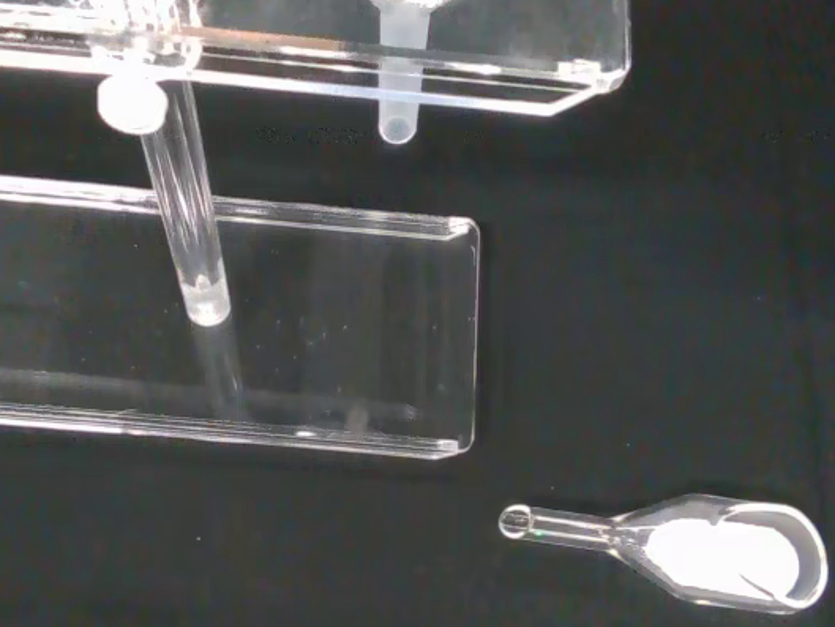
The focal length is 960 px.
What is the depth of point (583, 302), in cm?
36.8
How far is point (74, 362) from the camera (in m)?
0.347
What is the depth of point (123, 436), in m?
0.337
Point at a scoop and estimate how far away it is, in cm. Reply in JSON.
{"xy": [715, 551], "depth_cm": 32.6}
